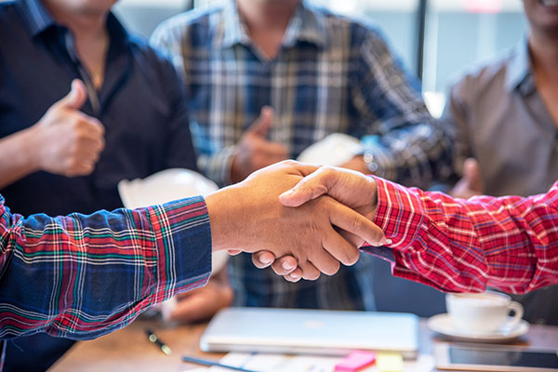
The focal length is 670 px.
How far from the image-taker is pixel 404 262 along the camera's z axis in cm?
122

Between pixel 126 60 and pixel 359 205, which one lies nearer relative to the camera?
pixel 359 205

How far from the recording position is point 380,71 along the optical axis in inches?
81.0

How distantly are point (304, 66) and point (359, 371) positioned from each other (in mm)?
1149

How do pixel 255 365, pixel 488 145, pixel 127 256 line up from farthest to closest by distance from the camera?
pixel 488 145 → pixel 255 365 → pixel 127 256

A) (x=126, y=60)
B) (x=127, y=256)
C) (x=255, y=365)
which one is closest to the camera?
(x=127, y=256)

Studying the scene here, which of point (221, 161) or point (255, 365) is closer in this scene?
point (255, 365)

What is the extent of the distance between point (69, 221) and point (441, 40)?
8.79ft

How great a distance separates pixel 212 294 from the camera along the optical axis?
1533 millimetres

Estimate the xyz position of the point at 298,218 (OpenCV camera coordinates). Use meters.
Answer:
(0.03, 0.06, 1.18)

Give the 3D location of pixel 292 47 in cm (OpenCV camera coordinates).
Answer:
(4, -43, 208)

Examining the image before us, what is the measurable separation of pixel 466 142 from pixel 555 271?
0.92 m

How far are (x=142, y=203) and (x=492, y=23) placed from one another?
2.57 metres

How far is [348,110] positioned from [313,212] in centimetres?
99

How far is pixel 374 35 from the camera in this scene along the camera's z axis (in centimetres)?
210

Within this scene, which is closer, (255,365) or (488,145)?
(255,365)

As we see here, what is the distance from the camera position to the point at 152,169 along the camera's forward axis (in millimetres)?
1741

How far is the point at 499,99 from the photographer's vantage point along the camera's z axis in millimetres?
2084

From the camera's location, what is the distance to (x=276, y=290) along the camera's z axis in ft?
6.73

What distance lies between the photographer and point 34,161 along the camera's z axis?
143 cm

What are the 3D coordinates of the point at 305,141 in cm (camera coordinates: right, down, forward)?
(8, -14, 206)

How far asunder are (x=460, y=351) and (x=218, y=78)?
1149 millimetres

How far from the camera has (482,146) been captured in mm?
2082
